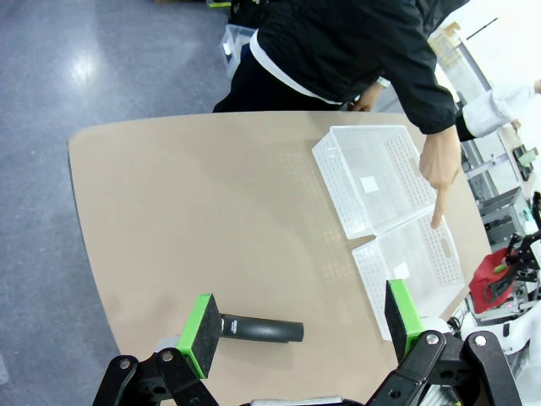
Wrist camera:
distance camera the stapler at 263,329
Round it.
15 in
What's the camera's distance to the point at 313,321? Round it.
19 in
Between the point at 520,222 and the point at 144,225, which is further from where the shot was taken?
The point at 520,222
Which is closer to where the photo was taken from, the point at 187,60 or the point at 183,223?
The point at 183,223
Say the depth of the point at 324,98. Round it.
29 in
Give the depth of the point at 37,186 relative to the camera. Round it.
40 in
